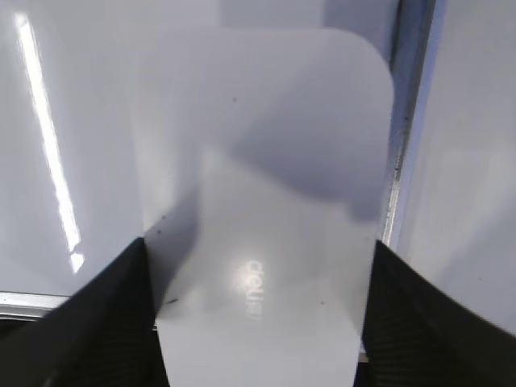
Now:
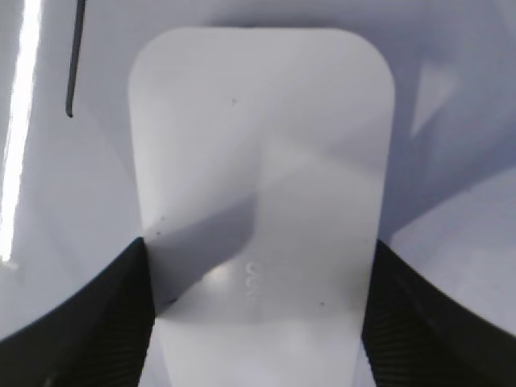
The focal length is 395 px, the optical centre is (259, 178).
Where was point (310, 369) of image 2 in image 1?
out of view
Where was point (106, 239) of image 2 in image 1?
out of view
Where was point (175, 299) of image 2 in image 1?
moved
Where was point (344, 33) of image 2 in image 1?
moved
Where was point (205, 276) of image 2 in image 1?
moved
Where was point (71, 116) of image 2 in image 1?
out of view
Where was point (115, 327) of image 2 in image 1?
on the gripper
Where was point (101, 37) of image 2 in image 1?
out of view
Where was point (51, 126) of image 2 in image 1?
out of view
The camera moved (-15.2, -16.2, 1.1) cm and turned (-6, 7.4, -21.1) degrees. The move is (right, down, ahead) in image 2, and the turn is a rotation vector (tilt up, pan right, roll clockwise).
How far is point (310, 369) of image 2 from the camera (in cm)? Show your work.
Same point in image 1: out of view, so can't triangulate
Estimated depth ≈ 12.0 cm
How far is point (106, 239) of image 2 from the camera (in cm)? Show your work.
Same point in image 1: out of view, so can't triangulate
Estimated depth ≈ 15.8 cm
